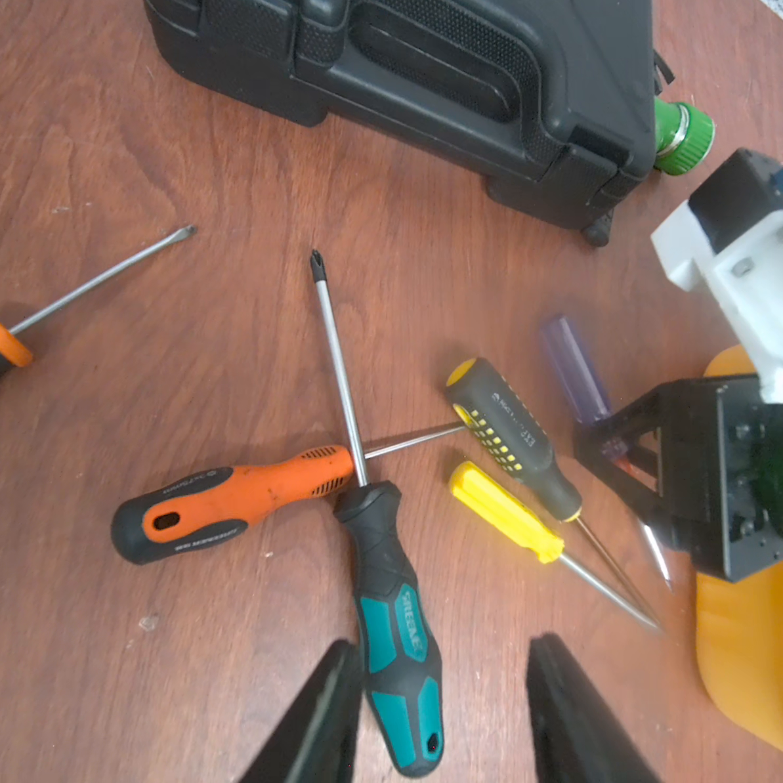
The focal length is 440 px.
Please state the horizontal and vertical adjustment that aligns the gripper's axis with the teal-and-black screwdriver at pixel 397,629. Left: 2.0 cm / down: 6.4 cm
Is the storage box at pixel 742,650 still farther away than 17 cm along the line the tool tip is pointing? No
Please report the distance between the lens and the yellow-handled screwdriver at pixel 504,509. 21.4 cm
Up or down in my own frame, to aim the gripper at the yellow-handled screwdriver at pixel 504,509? Down
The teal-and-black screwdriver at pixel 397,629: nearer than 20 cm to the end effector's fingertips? Yes
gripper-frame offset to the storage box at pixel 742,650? Right: 15.9 cm / down: 13.1 cm / forward: 9.3 cm
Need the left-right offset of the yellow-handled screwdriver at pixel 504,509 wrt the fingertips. Right: 2.7 cm
